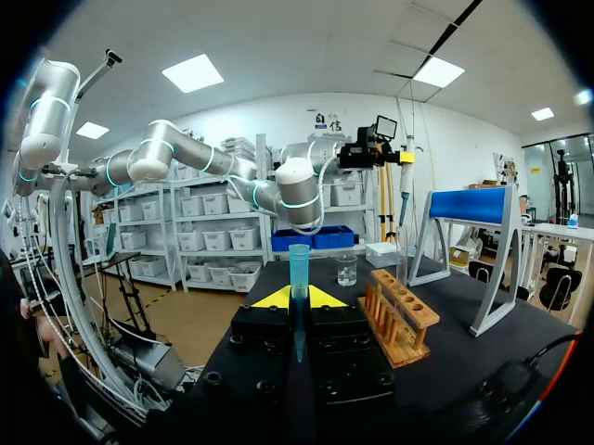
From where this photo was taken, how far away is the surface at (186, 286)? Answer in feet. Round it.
7 ft

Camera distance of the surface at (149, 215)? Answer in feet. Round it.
7 ft

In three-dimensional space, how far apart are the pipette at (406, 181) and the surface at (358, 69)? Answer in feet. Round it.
7 ft

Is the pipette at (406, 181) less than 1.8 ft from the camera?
yep

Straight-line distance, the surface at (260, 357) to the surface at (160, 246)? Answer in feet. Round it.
11 ft

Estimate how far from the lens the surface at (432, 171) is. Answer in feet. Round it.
8 ft

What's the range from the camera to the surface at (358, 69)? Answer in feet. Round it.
6 ft

